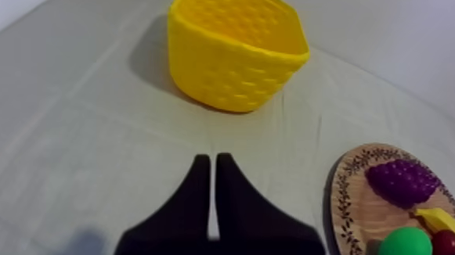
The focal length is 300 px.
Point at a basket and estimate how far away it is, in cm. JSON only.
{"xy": [239, 50], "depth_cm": 34.1}
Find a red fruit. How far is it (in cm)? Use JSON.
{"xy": [445, 240], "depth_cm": 29.4}
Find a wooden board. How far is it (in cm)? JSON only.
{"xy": [366, 218], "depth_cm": 34.5}
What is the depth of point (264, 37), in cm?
53.2
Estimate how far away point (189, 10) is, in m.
0.488
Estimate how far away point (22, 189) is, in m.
0.266
